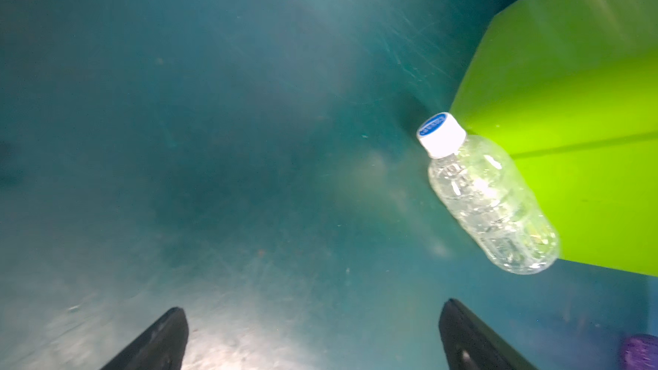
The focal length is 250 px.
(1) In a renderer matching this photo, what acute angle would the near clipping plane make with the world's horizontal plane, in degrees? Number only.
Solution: 31
